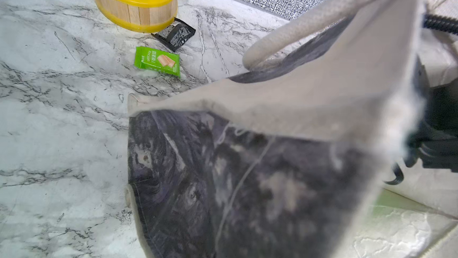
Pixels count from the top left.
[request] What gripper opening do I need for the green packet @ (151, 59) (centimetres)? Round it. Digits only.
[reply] 4
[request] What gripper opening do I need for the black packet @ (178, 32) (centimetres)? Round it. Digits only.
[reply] 4
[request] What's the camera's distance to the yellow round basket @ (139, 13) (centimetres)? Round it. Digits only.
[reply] 33
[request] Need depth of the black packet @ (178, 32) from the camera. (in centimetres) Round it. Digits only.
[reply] 37
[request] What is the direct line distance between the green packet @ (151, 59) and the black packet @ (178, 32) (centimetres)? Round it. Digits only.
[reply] 8
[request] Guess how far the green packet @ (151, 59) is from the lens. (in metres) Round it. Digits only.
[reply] 0.34
